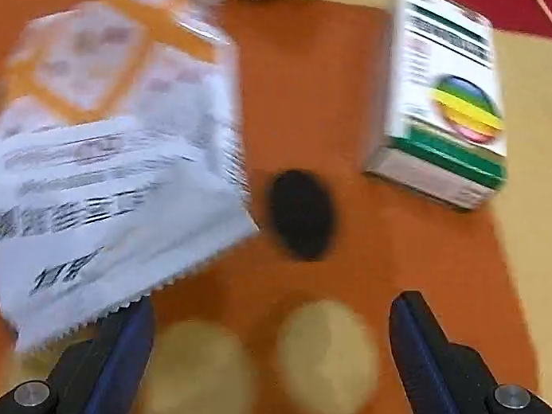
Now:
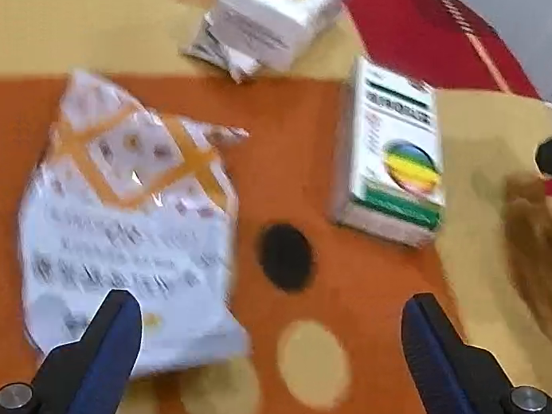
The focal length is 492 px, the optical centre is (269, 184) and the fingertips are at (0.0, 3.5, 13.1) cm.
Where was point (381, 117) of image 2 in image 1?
[428, 45]
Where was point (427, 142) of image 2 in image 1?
[485, 81]
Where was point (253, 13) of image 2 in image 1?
out of view
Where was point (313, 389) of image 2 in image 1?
[326, 384]
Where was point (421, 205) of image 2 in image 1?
[480, 154]
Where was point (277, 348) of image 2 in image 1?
[282, 329]
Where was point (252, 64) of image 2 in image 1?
out of view
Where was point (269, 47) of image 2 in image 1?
out of view
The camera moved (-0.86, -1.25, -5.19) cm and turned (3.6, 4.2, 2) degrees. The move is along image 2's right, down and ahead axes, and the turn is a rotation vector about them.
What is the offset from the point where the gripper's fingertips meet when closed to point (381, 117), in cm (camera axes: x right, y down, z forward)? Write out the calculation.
Match in image 1: (428, 45)
Lens distortion: too large to triangulate
Depth ~ 25.1 cm
Right of the camera = (x - centre x) * depth / focal length = (381 - 269) * 25.1 / 492 = 5.7 cm
Down from the camera = (y - centre y) * depth / focal length = (117 - 184) * 25.1 / 492 = -3.4 cm
From the fingertips = (right, down, depth) - fingertips = (5.7, -3.4, 25.1) - (0.0, 3.5, 13.1) = (5.7, -6.9, 12.0) cm
Between the fingers? no
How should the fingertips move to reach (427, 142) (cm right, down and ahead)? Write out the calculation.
Match in image 1: (485, 81)
Lens distortion: too large to triangulate
Depth ~ 25.2 cm
Right of the camera ~ 8.4 cm
Down from the camera ~ -2.2 cm
From the fingertips = (right, down, depth) - fingertips = (8.4, -2.2, 25.2) - (0.0, 3.5, 13.1) = (8.4, -5.7, 12.1) cm
Between the fingers? no
